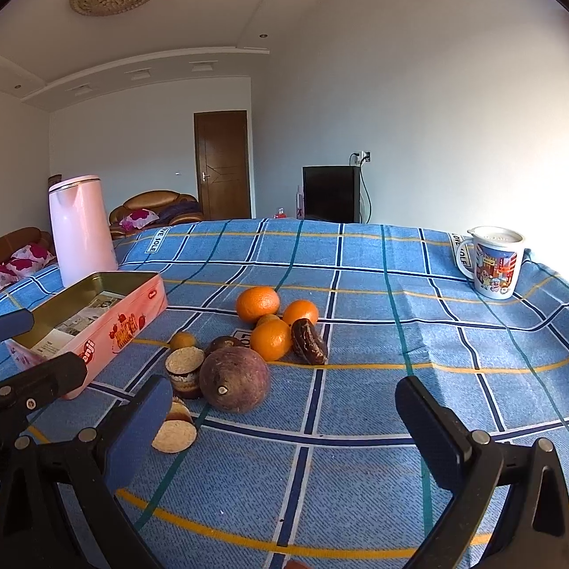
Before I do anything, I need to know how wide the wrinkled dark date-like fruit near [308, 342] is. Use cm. about 2.5 cm
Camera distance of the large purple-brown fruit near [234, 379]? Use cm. about 16.6 cm
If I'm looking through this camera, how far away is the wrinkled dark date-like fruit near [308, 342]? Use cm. about 22.1 cm
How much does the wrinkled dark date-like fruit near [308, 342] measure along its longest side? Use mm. about 43 mm
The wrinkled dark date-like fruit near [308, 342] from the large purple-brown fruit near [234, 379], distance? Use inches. about 3.0 in
